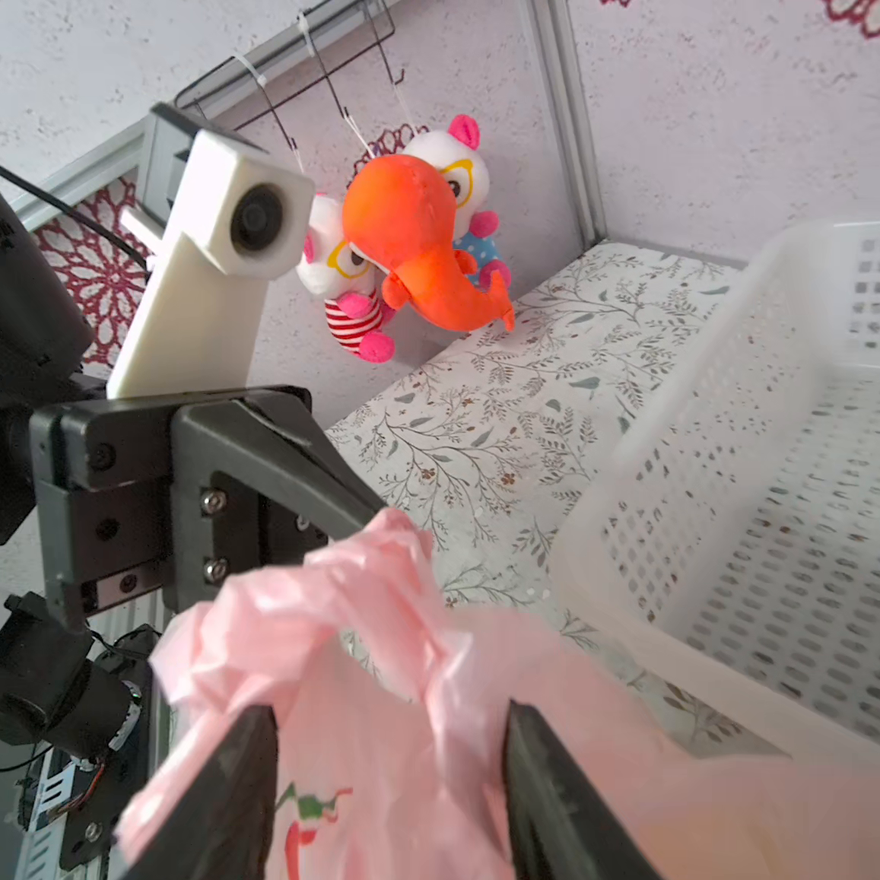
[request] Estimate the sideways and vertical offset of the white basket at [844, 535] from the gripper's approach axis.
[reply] 0.280 meters to the right, 0.100 meters down
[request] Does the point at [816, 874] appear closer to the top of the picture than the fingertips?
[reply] no
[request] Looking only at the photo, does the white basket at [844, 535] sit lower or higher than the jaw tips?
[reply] higher
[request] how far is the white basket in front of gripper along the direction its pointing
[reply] approx. 0.199 meters
